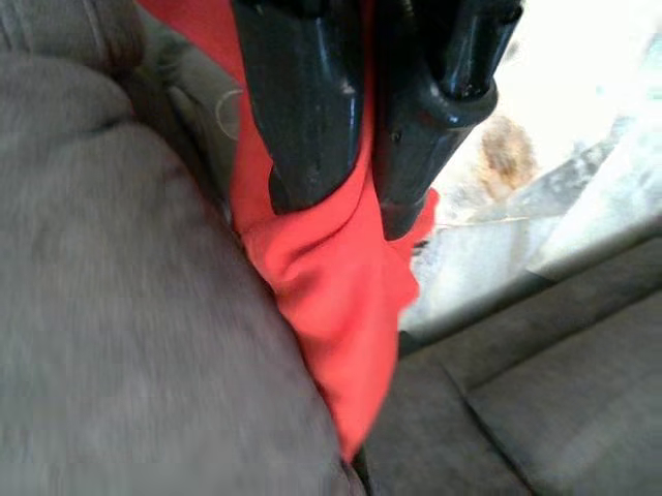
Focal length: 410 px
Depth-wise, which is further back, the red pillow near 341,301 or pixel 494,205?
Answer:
Pixel 494,205
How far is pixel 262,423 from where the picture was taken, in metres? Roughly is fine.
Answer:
0.14m
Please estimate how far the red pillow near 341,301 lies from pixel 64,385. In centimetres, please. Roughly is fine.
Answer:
7cm
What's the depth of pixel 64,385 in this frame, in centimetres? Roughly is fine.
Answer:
10cm
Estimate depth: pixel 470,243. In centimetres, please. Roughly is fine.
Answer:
87cm
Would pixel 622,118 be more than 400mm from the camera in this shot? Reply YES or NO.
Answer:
YES
